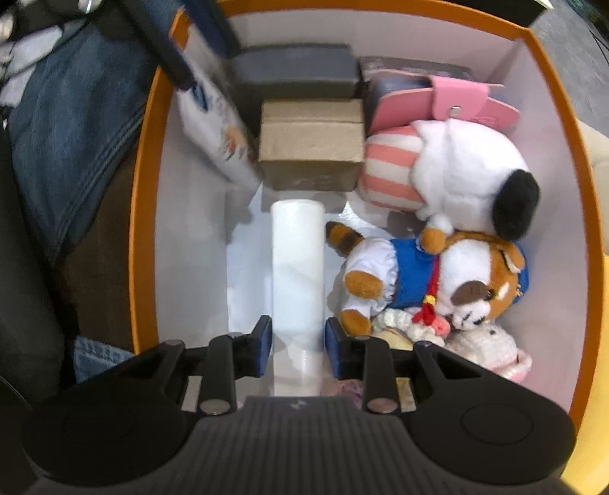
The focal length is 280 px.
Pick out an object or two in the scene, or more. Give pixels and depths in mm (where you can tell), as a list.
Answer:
- white box (297,267): 120 mm
- cardboard box (311,144): 170 mm
- orange-rimmed box (145,213)

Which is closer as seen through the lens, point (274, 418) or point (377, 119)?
point (274, 418)

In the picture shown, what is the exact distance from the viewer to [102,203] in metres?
0.229

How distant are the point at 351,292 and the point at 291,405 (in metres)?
0.109

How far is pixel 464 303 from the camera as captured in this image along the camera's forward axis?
0.160 m

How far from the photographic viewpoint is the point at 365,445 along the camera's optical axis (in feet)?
0.148

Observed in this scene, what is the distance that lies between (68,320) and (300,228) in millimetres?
292

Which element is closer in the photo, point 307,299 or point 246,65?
point 307,299

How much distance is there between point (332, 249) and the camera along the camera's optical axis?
0.696ft

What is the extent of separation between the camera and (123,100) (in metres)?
0.188

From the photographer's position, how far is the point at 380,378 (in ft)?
0.234

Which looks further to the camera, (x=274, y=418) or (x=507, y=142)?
(x=507, y=142)

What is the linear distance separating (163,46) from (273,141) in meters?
0.091

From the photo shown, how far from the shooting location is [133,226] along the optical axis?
0.345ft

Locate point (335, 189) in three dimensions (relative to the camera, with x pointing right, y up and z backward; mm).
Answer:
(25, 53, -207)

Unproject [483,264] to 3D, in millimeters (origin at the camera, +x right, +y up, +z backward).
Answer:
(113, -2, -153)

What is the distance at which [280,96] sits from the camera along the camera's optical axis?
0.169 metres

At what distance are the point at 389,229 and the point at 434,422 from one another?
175mm
